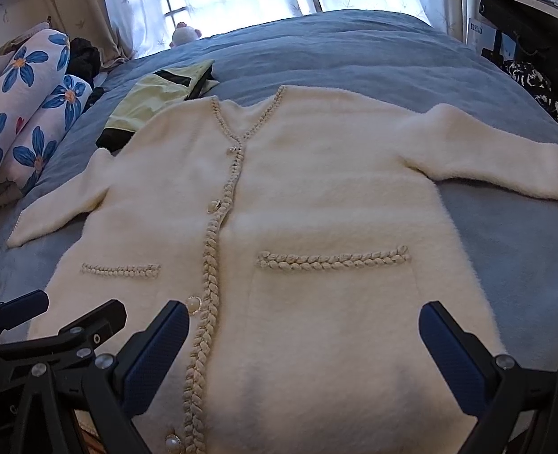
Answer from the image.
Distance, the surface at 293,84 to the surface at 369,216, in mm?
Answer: Estimated: 412 millimeters.
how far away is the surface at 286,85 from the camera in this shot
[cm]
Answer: The surface at 286,85 sits about 50.1 centimeters away.
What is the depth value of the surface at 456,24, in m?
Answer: Its depth is about 0.844 meters.
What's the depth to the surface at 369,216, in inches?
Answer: Around 10.9 inches.
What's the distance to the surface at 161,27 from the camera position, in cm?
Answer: 112.2 centimeters.
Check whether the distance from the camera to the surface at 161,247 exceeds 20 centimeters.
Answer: yes
